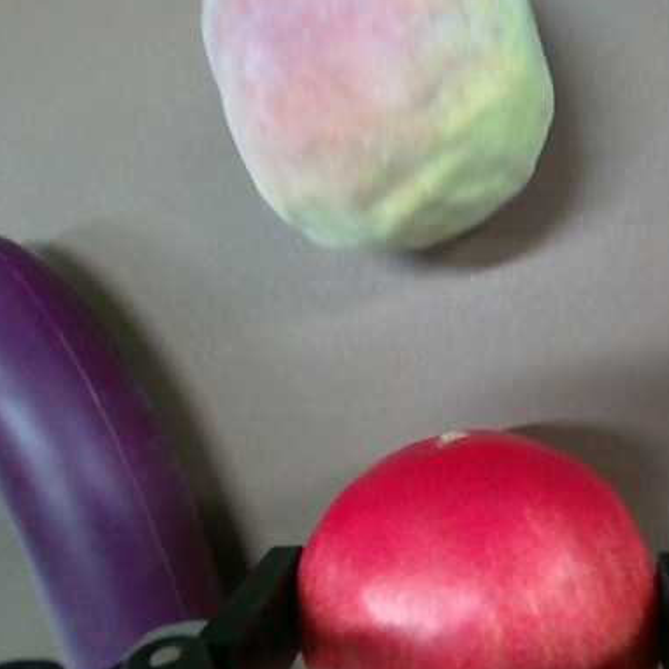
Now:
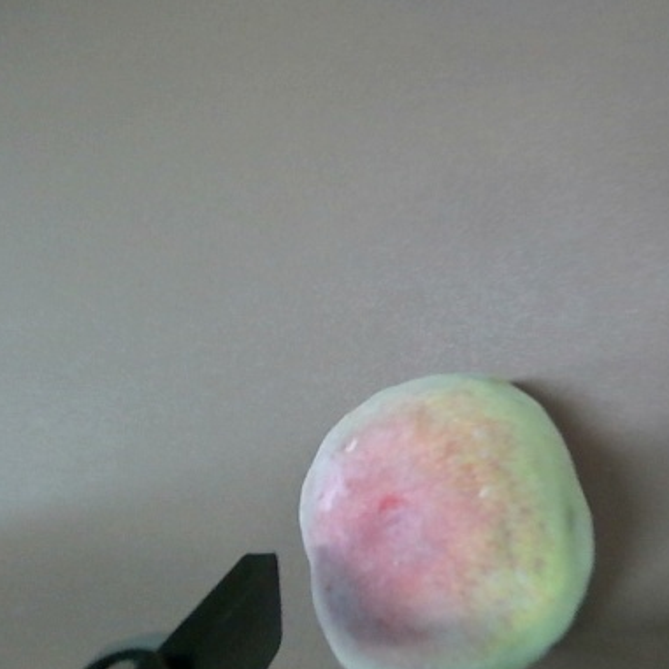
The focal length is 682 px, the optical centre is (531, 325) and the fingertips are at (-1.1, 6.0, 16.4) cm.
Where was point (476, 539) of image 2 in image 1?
out of view
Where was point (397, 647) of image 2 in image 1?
[328, 114]
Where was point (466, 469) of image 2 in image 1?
out of view
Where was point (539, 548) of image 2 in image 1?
[496, 14]
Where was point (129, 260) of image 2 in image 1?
out of view
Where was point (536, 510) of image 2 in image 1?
out of view
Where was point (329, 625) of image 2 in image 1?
[240, 114]
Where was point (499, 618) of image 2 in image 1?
[451, 85]
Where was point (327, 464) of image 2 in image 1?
out of view
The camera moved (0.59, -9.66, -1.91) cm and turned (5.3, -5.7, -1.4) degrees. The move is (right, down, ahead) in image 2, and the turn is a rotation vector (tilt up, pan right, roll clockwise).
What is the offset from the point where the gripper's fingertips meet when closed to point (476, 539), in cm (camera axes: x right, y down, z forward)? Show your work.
In image 1: out of view, so can't triangulate
Depth ≈ 14.7 cm
Right of the camera = (x - centre x) · depth / focal length = (476 - 531) · 14.7 / 682 = -1.2 cm
Down from the camera = (y - centre y) · depth / focal length = (539 - 325) · 14.7 / 682 = 4.6 cm
Offset = (right, down, depth) - fingertips = (-1.2, 4.6, 14.7) - (-1.1, 6.0, 16.4) = (-0.1, -1.4, -1.7) cm
Is that point where the fingertips would close? maybe
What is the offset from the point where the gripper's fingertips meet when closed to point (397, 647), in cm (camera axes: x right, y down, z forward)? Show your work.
In image 1: (328, 114)
Lens distortion: small
Without the rotation = (328, 114) rotated by (-5.3, 5.7, 1.4) degrees = (408, 182)
Parallax in y = 182 - 647 = -465 px
Pixels from centre = 182 - 325 = -143 px
Depth = (focal length · move down - pixels from centre · move ahead) / parallax = (682 · (-9.66) - (-143) · (-1.91)) / (-465) = (-6588.12 - 273.13) / (-465) = -6861.25 / (-465) = 14.8 cm
Right of the camera = (x - centre x) · depth / focal length = (397 - 531) · 14.8 / 682 = -2.9 cm
Down from the camera = (y - centre y) · depth / focal length = (647 - 325) · 14.8 / 682 = 7.0 cm
Offset = (right, down, depth) - fingertips = (-2.9, 7.0, 14.8) - (-1.1, 6.0, 16.4) = (-1.8, 1.0, -1.6) cm
Is that point where the fingertips would close? yes
